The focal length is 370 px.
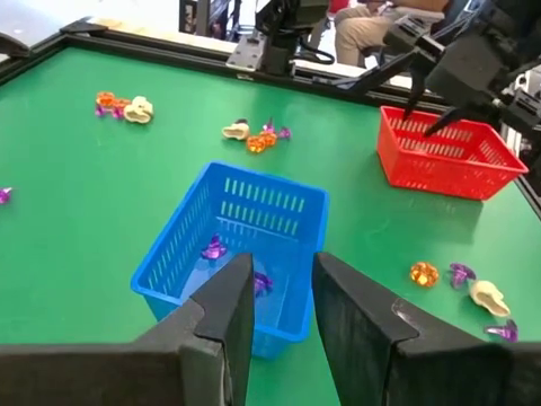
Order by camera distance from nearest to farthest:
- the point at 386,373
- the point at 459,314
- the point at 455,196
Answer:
the point at 386,373 → the point at 459,314 → the point at 455,196

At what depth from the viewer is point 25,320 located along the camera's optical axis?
0.790ft

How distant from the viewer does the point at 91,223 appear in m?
0.325

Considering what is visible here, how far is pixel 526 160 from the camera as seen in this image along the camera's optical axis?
2.162ft

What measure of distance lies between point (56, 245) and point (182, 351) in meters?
0.314

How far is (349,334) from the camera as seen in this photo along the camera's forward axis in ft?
0.252

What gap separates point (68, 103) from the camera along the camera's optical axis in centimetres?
47.7

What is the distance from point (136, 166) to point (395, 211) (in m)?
0.297

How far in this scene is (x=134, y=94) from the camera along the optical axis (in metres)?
0.527

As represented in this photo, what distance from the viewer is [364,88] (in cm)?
62.1

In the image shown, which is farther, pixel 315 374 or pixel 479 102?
pixel 479 102

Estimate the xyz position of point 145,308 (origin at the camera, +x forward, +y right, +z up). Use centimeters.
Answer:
(27.0, -9.4, -8.0)

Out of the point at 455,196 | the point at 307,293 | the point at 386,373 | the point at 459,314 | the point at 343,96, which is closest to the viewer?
the point at 386,373

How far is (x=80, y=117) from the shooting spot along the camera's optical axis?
45.6 cm

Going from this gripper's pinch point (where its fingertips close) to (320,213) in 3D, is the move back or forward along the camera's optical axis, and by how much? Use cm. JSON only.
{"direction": "forward", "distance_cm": 19.7}

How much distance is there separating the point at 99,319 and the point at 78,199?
0.468 ft

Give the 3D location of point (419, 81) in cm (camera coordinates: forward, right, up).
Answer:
(43.6, 17.4, 14.1)

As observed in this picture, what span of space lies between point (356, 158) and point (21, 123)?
0.425 m

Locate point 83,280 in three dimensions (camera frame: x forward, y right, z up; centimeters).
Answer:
(27.7, -14.7, -6.1)

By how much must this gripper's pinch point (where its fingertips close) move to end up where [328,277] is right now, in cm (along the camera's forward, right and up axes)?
(-2.0, 1.0, 0.2)

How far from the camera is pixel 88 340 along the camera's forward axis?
241mm

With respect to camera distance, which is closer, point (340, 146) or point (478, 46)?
point (478, 46)

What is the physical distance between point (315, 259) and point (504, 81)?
370 mm

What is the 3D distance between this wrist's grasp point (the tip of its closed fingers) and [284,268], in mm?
219

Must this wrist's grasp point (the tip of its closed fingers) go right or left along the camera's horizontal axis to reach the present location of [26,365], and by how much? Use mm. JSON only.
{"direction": "left", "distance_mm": 28}

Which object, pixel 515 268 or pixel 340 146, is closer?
pixel 515 268

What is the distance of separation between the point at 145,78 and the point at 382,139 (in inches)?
14.71
